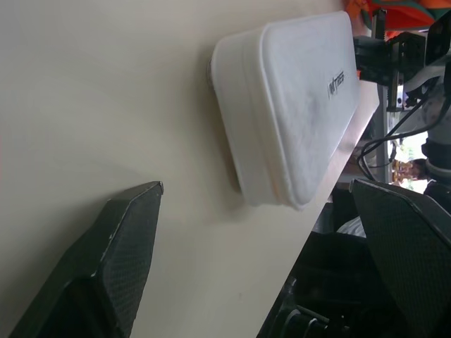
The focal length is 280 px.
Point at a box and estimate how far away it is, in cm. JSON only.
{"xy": [296, 105], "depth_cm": 11.5}
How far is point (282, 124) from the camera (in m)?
0.109
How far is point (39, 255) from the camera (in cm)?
7.2
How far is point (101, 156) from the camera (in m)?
0.085
